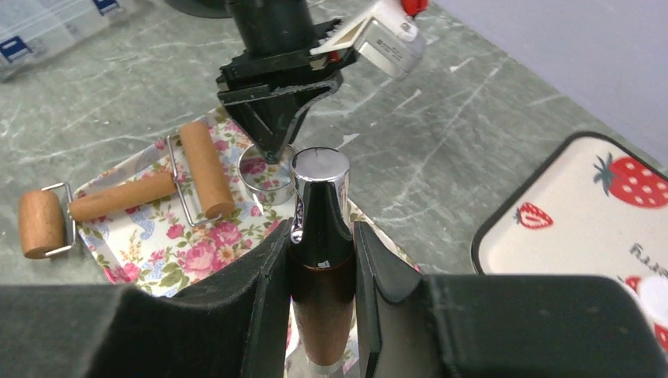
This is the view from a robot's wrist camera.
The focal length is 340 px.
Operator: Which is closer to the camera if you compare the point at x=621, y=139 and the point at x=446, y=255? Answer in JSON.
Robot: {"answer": "point at x=446, y=255"}
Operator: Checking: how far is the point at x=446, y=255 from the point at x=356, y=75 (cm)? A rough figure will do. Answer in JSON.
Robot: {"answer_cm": 26}
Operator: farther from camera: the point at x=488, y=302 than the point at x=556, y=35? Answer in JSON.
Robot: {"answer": false}
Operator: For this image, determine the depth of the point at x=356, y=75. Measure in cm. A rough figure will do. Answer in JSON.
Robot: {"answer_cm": 45}
